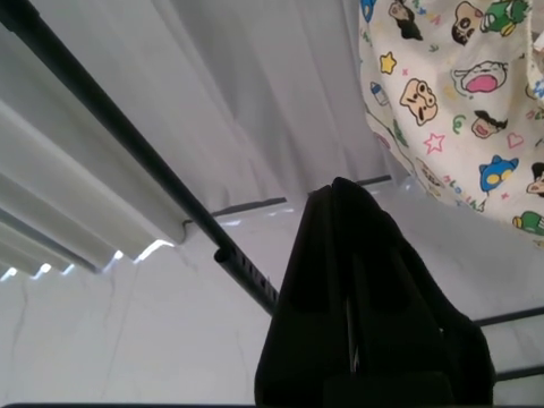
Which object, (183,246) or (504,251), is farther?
(183,246)

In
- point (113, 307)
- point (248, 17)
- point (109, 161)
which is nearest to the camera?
point (248, 17)

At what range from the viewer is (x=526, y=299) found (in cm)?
96.8

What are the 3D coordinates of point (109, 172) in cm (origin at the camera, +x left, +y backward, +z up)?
(54.5, -128.6, 10.5)

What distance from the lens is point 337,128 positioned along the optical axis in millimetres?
1243

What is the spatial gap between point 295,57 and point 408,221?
0.662m

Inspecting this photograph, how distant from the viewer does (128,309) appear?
1448mm

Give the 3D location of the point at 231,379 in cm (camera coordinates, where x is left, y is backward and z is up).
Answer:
(12.3, -115.1, -54.7)

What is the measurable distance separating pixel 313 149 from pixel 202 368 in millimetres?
831

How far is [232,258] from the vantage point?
1.674 ft

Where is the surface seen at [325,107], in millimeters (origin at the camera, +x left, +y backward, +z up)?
(-175, -1173, 312)

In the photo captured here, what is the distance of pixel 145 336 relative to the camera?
1355mm

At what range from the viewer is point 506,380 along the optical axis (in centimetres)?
87.7

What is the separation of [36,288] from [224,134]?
1.149 m

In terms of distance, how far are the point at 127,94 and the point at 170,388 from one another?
3.073 ft

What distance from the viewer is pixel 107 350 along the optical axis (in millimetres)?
1374

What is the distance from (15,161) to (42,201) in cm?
18.6

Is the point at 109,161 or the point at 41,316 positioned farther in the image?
the point at 41,316

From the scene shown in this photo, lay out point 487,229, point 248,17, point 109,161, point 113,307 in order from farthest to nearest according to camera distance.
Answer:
point 113,307 > point 109,161 > point 487,229 > point 248,17

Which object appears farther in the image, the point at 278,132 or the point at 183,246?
the point at 183,246

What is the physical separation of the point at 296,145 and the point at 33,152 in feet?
2.714

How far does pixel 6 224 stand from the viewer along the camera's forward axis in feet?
4.499

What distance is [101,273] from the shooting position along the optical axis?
5.275 ft
